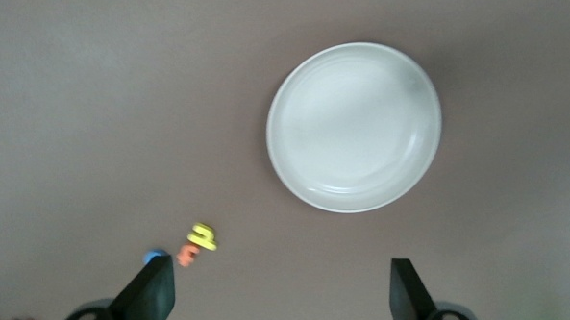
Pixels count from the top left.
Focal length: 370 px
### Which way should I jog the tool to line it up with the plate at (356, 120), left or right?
My answer: right.

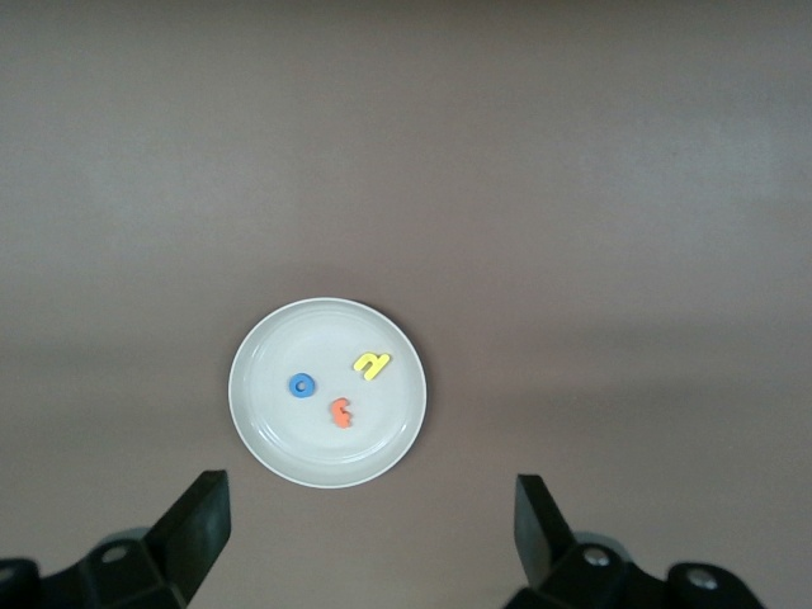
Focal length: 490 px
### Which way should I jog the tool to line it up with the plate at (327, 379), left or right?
My answer: left.

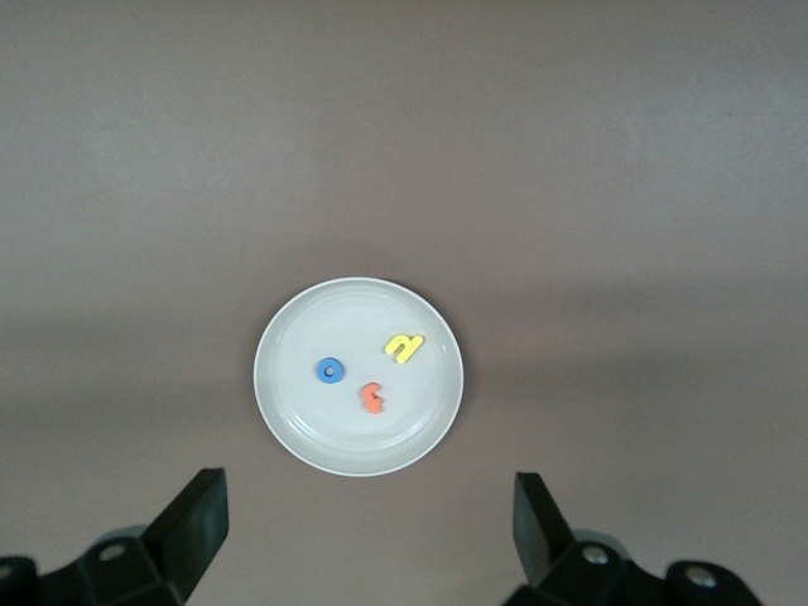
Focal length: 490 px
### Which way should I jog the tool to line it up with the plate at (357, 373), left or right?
My answer: left.

